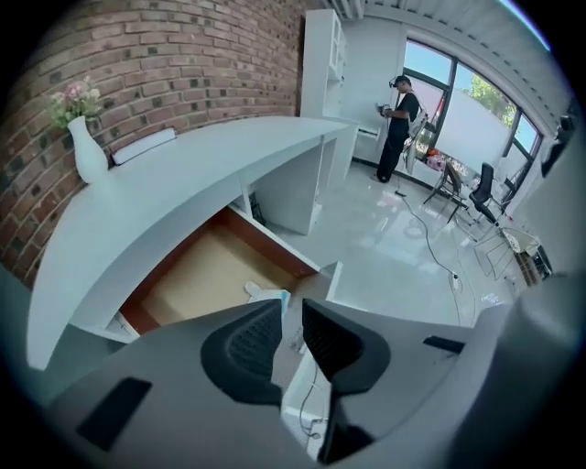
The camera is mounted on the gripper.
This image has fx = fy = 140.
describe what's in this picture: A wide-angle gripper view of a bright room, with an open drawer under a curved white desk by a brick wall, and a person standing near the windows and some chairs in the background.
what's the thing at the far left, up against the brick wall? a white vase with flowers
So how far away from us is the person near (400, 120) in this picture? ~1.38 metres
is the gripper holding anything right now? No, the jaws are open with nothing gripped between them.
is the spot at (396, 310) more distant from the lens than the spot at (289, 111)
Write 1 for yes and 0 for no. 0
